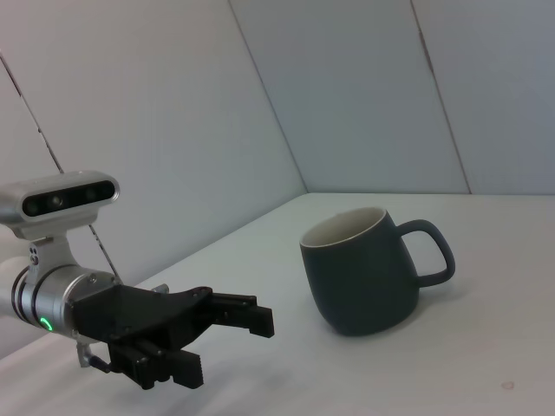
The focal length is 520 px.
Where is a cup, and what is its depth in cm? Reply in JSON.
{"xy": [365, 282], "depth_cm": 42.9}
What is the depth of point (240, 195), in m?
0.938
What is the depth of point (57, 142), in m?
0.778
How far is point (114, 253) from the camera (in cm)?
83.3
